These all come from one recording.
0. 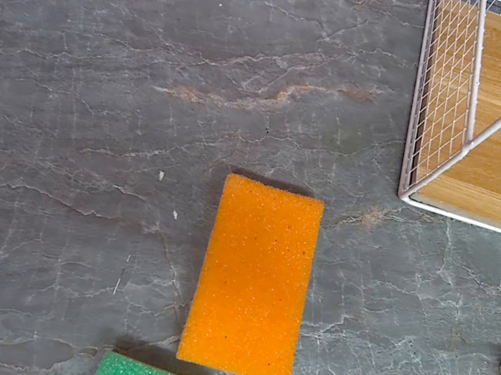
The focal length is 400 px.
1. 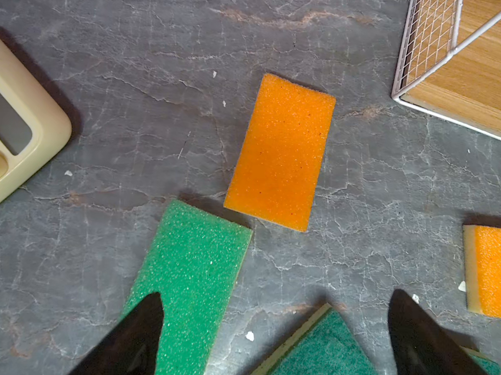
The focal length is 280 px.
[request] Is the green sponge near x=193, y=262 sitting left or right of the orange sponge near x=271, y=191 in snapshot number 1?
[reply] Left
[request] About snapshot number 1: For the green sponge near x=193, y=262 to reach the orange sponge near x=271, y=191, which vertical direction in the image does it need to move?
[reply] Up
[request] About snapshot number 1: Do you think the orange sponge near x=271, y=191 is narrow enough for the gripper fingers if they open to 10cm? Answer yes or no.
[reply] Yes
